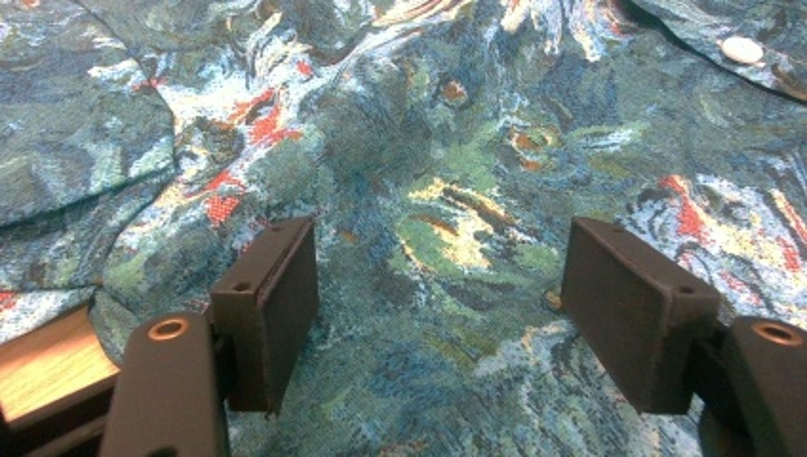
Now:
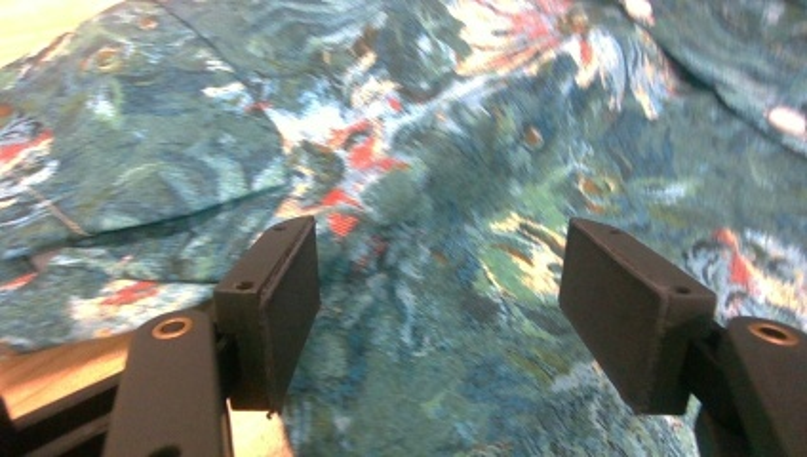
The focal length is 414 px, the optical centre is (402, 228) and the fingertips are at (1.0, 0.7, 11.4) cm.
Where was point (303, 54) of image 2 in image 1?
[206, 23]
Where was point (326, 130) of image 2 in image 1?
[229, 104]
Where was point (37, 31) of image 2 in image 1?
out of view
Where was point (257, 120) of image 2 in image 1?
[147, 99]
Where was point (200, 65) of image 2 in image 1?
[87, 44]
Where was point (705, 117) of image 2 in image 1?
[652, 53]
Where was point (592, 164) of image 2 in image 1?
[527, 116]
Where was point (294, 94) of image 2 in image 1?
[193, 68]
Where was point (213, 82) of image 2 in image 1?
[99, 61]
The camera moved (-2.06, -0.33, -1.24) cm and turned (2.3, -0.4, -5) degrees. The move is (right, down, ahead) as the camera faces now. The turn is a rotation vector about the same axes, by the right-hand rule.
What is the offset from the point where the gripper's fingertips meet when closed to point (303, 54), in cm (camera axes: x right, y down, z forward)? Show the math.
In image 1: (206, 23)
Lens distortion: small
Corrected for the turn = (206, 23) rotated by (-2.3, 0.4, 5) degrees = (231, 28)
Parallax in x = 231 - 303 = -72 px
Pixels from centre = 231 - 402 = -171 px
Depth = (focal length × move right - pixels from centre × move ahead) / parallax = (414 × (-2.06) - (-171) × (-1.24)) / (-72) = (-852.84 - 212.04) / (-72) = -1064.88 / (-72) = 14.8 cm
Right of the camera = (x - centre x) × depth / focal length = (303 - 402) × 14.8 / 414 = -3.5 cm
Down from the camera = (y - centre y) × depth / focal length = (54 - 228) × 14.8 / 414 = -6.2 cm
From the fingertips = (right, down, depth) - fingertips = (-3.5, -6.2, 14.8) - (1.0, 0.7, 11.4) = (-4.5, -6.9, 3.4) cm
Would closing now pinch that exact spot? no
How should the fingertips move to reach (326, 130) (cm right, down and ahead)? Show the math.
In image 1: (229, 104)
Lens distortion: small
Corrected for the turn = (229, 104) rotated by (-2.3, 0.4, 5) degrees = (245, 108)
Parallax in x = 245 - 326 = -81 px
Pixels from centre = 245 - 402 = -157 px
Depth = (focal length × move right - pixels from centre × move ahead) / parallax = (414 × (-2.06) - (-157) × (-1.24)) / (-81) = (-852.84 - 194.68) / (-81) = -1047.52 / (-81) = 12.9 cm
Right of the camera = (x - centre x) × depth / focal length = (326 - 402) × 12.9 / 414 = -2.4 cm
Down from the camera = (y - centre y) × depth / focal length = (130 - 228) × 12.9 / 414 = -3.1 cm
From the fingertips = (right, down, depth) - fingertips = (-2.4, -3.1, 12.9) - (1.0, 0.7, 11.4) = (-3.4, -3.8, 1.5) cm
Would closing now pinch that exact spot? no
